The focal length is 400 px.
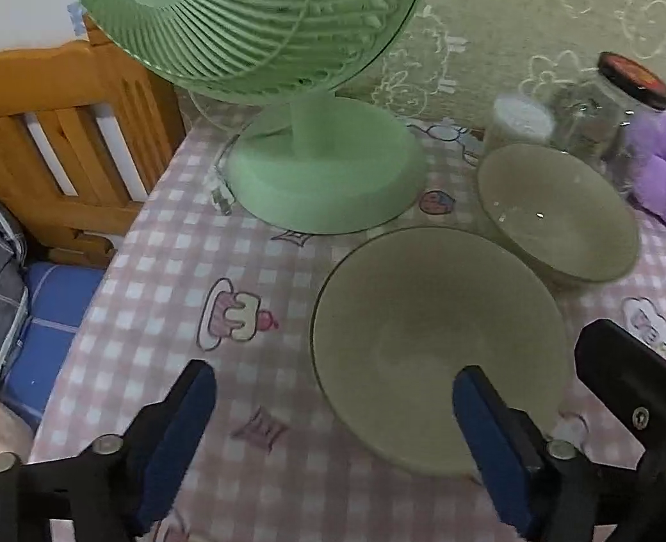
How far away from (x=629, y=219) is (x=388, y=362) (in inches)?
7.79

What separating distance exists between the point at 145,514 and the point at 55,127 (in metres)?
0.564

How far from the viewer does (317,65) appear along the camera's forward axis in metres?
0.164

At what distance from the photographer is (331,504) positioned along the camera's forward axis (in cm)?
18.7

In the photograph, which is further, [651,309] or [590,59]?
[590,59]

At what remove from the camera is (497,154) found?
0.249 meters

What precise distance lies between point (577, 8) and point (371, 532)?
0.436 metres

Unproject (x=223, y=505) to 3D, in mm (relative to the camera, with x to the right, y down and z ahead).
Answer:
(-60, 129, 184)

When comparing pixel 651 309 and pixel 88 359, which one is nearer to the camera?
pixel 88 359

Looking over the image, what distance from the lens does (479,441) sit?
0.092 meters

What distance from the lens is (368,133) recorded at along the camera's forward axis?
33.1 cm

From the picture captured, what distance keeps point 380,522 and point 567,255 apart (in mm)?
216

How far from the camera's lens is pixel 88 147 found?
452 mm

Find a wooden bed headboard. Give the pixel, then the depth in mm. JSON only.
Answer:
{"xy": [27, 122], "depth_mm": 440}

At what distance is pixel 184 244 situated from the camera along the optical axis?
0.939 feet

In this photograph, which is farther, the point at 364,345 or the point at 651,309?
the point at 651,309

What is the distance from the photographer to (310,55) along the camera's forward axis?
0.508 feet

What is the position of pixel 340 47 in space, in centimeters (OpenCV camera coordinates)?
(0.3, -9.6, 15.1)
